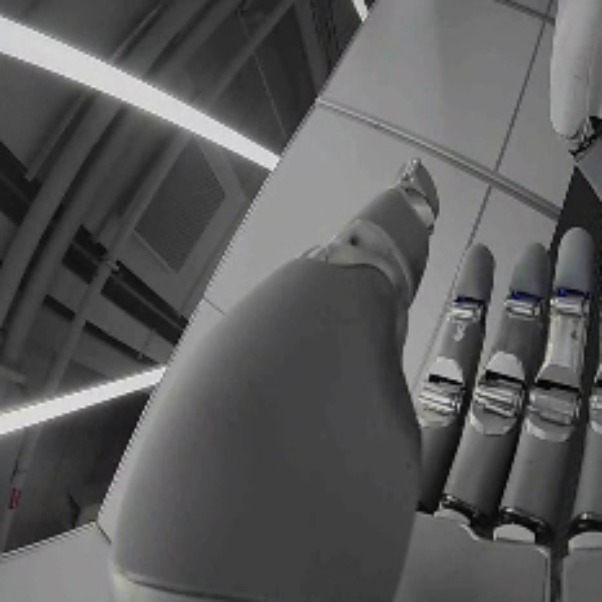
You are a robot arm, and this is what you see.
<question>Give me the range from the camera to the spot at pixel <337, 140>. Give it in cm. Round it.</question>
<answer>134 cm</answer>
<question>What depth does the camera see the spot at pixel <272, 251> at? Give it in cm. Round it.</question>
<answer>127 cm</answer>
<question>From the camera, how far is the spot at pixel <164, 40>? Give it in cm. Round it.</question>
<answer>168 cm</answer>
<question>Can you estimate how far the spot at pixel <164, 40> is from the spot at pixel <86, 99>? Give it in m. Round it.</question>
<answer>0.49 m</answer>
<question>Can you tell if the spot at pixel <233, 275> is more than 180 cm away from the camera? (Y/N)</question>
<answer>N</answer>
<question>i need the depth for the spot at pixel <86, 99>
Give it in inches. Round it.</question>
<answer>66 in</answer>
